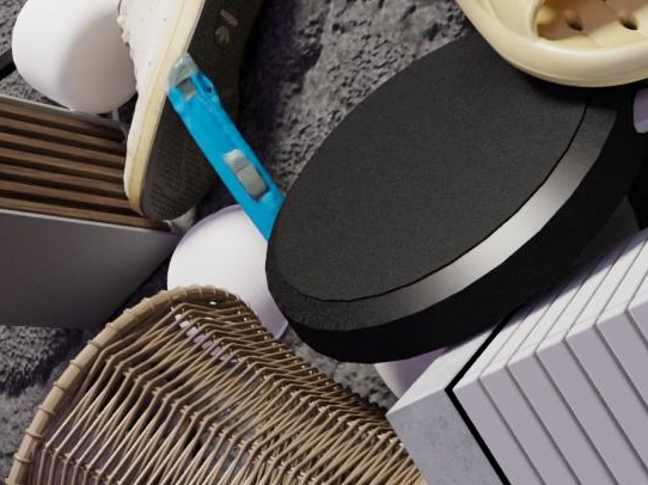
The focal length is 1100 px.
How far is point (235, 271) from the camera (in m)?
0.731
